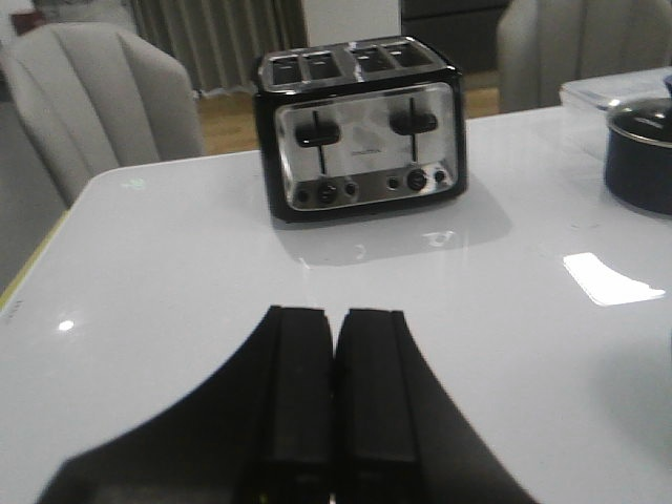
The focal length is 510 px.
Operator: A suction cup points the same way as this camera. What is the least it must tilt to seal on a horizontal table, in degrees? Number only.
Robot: 57
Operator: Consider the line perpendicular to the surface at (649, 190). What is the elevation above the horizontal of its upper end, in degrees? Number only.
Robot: 4
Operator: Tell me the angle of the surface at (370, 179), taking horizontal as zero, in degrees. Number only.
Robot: 73
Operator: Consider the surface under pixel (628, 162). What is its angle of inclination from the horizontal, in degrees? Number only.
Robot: 82
